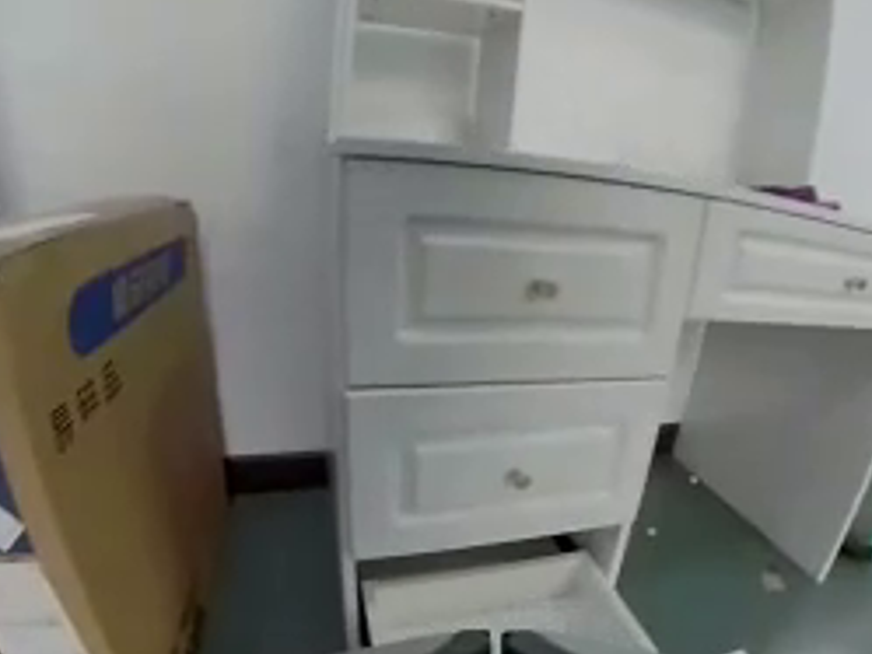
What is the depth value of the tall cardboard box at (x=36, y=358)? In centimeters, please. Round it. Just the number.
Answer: 36
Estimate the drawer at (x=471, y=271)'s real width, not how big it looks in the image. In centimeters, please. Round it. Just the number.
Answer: 20
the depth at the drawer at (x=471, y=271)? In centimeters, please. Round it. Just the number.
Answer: 49
